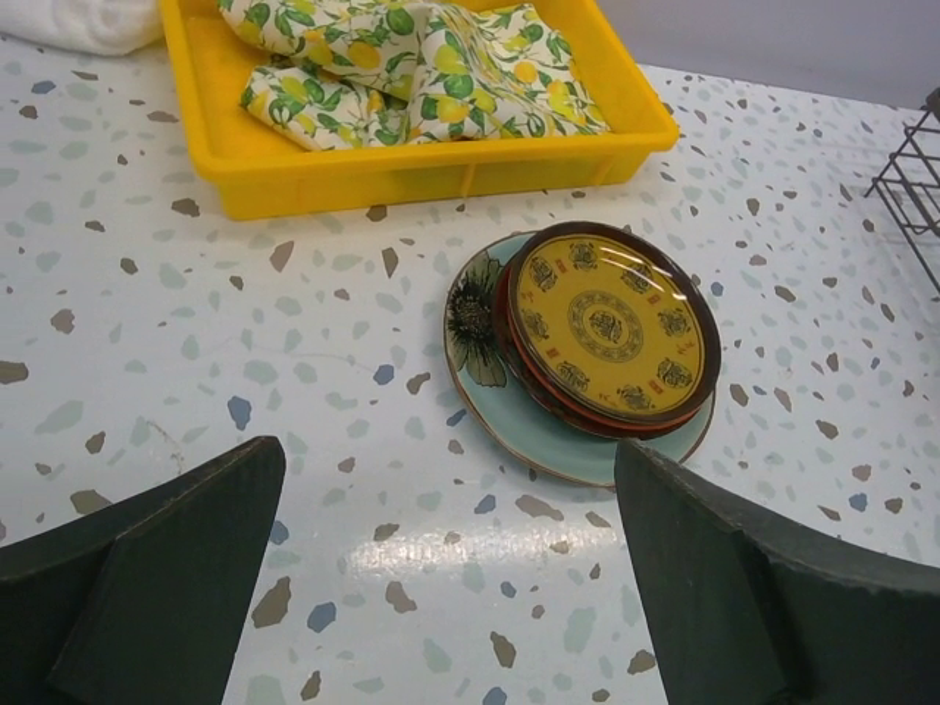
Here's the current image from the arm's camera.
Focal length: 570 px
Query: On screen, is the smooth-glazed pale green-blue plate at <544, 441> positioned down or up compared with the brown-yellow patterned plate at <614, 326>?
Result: Down
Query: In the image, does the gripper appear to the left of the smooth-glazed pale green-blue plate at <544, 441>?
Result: Yes
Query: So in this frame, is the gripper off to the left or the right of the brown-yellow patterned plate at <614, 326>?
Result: Left
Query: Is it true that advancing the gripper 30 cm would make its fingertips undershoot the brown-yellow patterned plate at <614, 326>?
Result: No
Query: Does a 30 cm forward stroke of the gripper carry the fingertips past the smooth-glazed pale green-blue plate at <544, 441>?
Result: Yes
